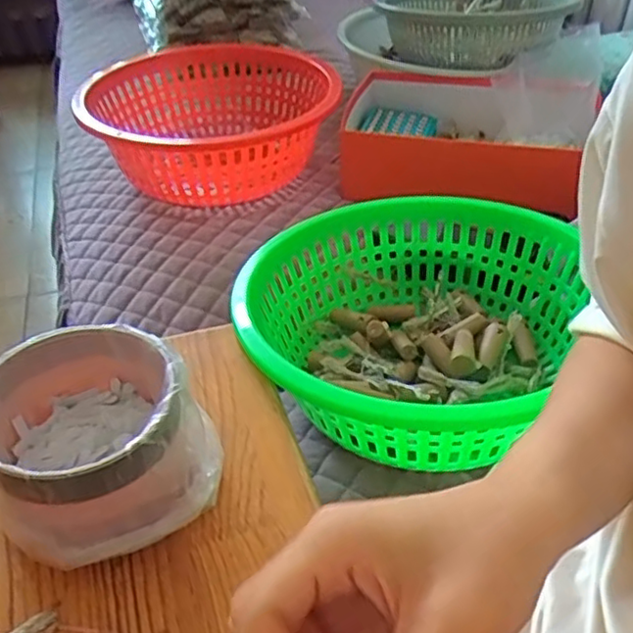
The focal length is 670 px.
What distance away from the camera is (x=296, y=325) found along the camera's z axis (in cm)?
65.4

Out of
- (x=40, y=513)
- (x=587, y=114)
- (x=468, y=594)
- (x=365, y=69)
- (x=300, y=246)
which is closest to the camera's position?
(x=468, y=594)

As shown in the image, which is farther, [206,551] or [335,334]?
[335,334]

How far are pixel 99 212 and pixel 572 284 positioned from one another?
1.871ft

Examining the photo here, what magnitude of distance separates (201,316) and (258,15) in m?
0.619

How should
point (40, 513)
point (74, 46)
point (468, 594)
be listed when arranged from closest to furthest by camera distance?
point (468, 594), point (40, 513), point (74, 46)

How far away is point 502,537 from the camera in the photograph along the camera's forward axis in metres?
0.212

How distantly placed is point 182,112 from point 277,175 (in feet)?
0.739

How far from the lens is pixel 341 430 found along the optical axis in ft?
1.694

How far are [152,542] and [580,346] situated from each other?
266mm

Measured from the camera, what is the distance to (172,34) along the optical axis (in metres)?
1.043

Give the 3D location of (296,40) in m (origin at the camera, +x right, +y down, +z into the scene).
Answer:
(-0.034, -0.462, 1.121)

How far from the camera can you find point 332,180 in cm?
85.6

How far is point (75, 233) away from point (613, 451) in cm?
71.5

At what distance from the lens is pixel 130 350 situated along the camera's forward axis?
42.3 centimetres

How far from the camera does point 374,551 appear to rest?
0.207 metres

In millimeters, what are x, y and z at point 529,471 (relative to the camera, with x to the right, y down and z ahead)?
(78, 57, 245)

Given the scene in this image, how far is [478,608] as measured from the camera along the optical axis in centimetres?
19.8

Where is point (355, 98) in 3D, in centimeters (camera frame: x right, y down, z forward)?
(5.0, -28.1, 86.2)

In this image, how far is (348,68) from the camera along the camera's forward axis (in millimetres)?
1094

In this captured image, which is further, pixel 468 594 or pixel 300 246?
pixel 300 246

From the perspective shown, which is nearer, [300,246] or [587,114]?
[300,246]

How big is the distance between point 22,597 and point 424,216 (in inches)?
19.30
